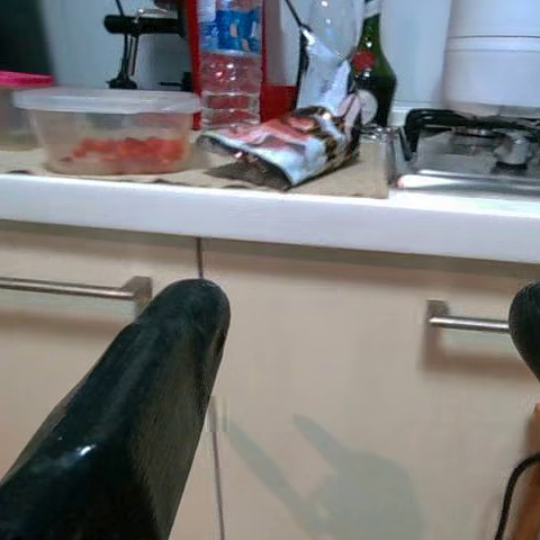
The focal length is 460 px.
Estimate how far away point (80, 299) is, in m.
0.394
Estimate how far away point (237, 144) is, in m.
0.346
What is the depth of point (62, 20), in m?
0.826
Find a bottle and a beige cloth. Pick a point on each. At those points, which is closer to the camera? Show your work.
Bottle: at (231, 68), depth ≈ 48.9 cm
Beige cloth: at (361, 179), depth ≈ 38.3 cm
Comparison: 38.3 < 48.9
Answer: beige cloth
